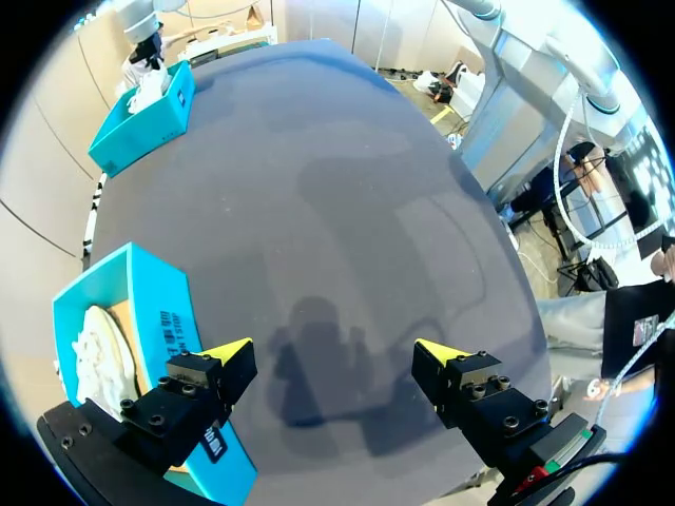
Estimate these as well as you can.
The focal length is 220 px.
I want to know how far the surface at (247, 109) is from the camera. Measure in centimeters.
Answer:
46.6 centimeters
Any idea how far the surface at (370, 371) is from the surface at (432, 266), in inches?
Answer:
7.9 inches
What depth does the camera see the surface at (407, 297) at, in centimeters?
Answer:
33.6 centimeters
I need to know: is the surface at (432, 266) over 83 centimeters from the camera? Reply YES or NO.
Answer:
NO
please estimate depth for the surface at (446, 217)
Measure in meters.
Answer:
0.391 meters
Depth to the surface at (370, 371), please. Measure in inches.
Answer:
11.6 inches
